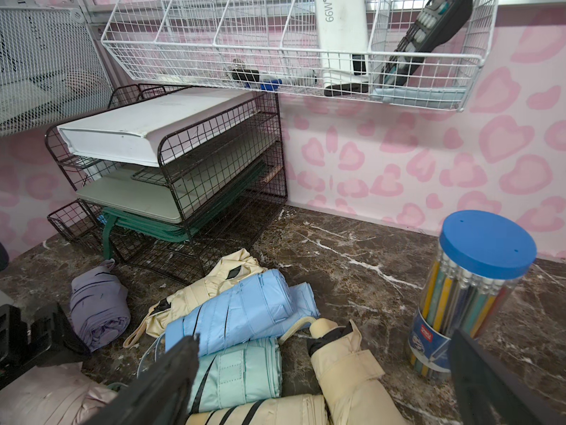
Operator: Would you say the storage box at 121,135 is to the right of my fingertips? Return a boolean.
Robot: false
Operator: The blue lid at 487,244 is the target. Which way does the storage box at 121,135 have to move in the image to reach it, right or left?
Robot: right
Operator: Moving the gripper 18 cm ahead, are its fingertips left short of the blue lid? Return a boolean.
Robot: false
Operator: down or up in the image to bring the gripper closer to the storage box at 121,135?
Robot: up
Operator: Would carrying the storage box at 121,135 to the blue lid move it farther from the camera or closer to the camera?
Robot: closer
